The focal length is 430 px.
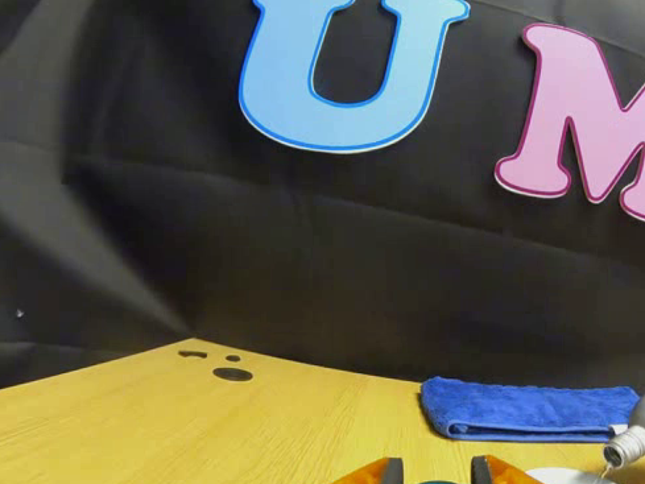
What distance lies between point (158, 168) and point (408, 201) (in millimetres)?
396

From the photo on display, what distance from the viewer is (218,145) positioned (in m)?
0.63

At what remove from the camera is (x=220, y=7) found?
0.60m

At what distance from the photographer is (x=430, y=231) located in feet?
2.02

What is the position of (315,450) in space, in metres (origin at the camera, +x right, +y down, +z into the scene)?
(-0.018, 0.211, 0.348)

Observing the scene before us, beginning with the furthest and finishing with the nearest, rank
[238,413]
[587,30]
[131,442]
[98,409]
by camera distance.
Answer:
[587,30] > [238,413] > [98,409] > [131,442]

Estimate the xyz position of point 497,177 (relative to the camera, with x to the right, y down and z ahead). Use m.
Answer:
(0.255, -0.113, 0.591)

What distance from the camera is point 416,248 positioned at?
2.037 ft

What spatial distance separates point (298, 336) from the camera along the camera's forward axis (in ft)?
2.21

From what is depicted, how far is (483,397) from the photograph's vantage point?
0.49m

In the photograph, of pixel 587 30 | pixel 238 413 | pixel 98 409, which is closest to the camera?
pixel 98 409

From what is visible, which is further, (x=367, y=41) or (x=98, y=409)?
(x=367, y=41)

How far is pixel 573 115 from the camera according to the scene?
0.57 metres

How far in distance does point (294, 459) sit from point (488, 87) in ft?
2.01

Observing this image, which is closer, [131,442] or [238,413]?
[131,442]

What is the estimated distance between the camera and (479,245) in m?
0.61

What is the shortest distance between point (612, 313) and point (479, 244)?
10.74 inches

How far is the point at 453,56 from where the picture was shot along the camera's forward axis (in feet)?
1.92

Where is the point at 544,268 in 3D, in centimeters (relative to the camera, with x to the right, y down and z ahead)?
(34.0, 4.5, 59.6)

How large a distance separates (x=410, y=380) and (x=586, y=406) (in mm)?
283

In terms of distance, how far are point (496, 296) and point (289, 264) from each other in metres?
0.32

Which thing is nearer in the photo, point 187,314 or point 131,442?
point 131,442

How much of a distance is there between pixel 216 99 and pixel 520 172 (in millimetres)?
483
